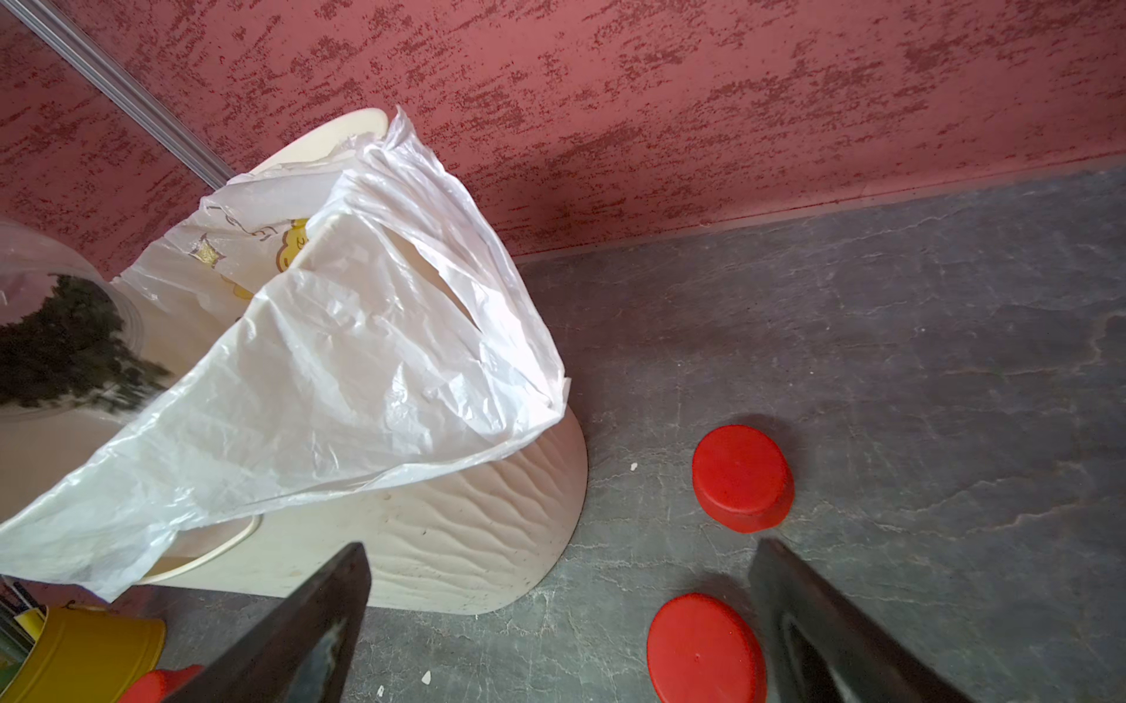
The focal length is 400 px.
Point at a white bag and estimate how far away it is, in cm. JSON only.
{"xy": [381, 374], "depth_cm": 15.2}
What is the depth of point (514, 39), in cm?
39.7
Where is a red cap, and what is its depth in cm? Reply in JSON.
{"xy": [740, 472], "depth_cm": 28.7}
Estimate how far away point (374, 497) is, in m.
0.179
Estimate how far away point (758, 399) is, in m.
0.341
